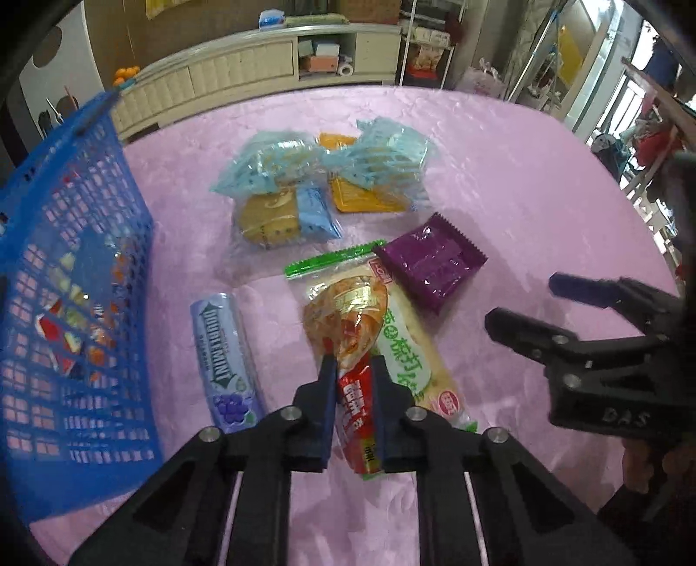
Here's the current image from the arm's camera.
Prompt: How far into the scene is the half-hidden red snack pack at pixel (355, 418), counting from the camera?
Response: It's 10 cm away.

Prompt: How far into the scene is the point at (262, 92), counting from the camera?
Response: It's 108 cm away.

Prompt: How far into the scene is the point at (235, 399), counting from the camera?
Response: It's 13 cm away.

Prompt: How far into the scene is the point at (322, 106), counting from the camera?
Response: It's 29 cm away.

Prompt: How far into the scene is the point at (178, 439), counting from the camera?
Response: It's 12 cm away.

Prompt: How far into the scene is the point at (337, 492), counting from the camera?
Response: It's 12 cm away.

